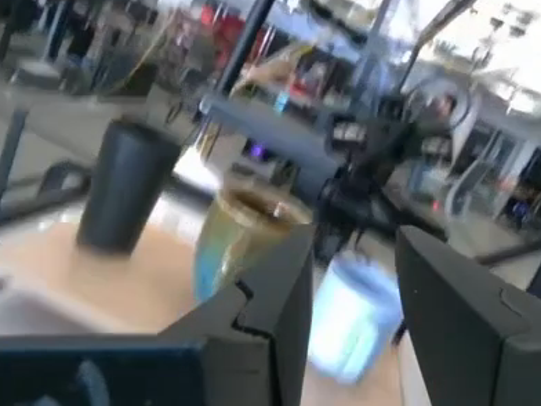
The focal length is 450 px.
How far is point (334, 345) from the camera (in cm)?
40.6
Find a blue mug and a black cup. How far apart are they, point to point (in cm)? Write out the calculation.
Blue mug: at (351, 314), depth ~ 39.8 cm
Black cup: at (126, 182), depth ~ 46.1 cm
Gap across the image ~ 25.4 cm
Depth gap = 46.1 - 39.8 = 6.3 cm
Total distance = sqrt(gap across the image**2 + depth gap**2) = sqrt(25.4**2 + 6.3**2) = 26.2 cm
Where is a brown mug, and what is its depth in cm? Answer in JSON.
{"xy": [239, 238], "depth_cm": 40.5}
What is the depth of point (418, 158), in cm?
65.9
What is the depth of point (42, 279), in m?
0.388
